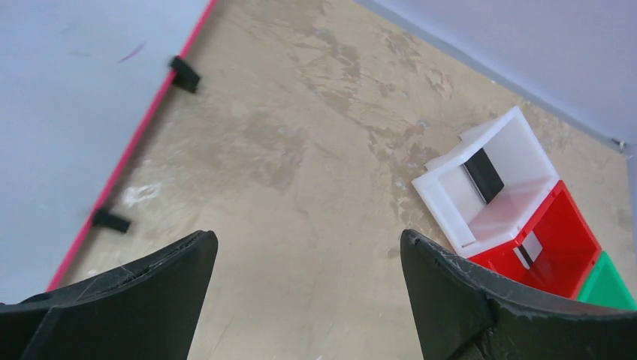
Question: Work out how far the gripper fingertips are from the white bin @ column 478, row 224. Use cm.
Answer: 36.5

